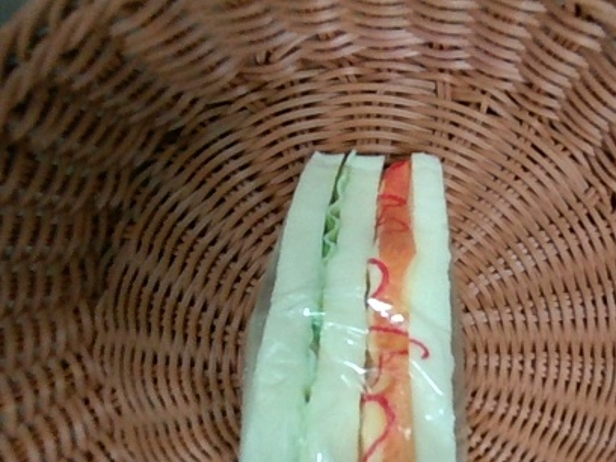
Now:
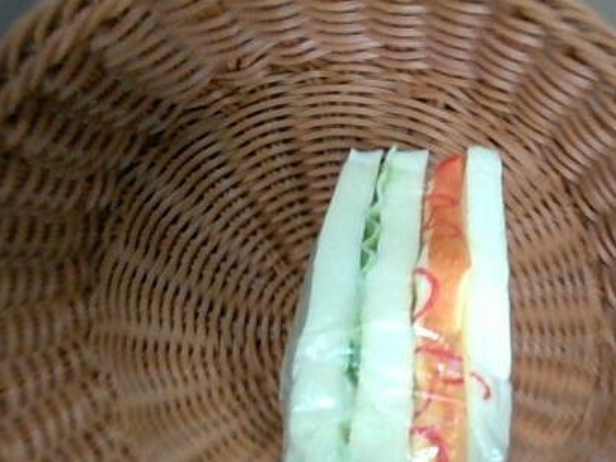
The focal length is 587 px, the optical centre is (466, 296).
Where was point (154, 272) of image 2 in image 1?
[168, 280]
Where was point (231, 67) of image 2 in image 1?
[260, 60]
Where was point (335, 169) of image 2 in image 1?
hidden
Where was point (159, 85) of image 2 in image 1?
[181, 77]
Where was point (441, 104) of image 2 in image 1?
[484, 108]
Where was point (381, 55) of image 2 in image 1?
[422, 52]
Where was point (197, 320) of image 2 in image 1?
[212, 334]
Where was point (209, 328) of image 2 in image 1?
[225, 342]
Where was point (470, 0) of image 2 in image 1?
out of view
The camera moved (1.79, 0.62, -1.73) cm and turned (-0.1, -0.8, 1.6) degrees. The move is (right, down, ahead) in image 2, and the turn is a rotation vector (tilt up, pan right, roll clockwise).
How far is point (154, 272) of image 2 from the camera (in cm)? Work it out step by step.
Match in image 1: (168, 280)
Lens distortion: small
Without the rotation = (168, 280) rotated by (0.1, 0.8, -1.6) degrees = (178, 287)
Shift in x = 178 - 154 = 24 px
Pixels from centre = 178 - 466 = -288 px
Depth = (focal length * move right - pixels from centre * move ahead) / shift = (587 * 1.79 - (-288) * (-1.73)) / 24 = (1050.73 - 498.24) / 24 = 552.49 / 24 = 23.0 cm
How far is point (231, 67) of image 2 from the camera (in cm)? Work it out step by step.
Match in image 1: (260, 60)
Lens distortion: small
Without the rotation = (260, 60) rotated by (0.1, 0.8, -1.6) degrees = (263, 66)
Shift in x = 263 - 231 = 32 px
Pixels from centre = 263 - 466 = -203 px
Depth = (focal length * move right - pixels from centre * move ahead) / shift = (587 * 1.79 - (-203) * (-1.73)) / 32 = (1050.73 - 351.19) / 32 = 699.54 / 32 = 21.9 cm
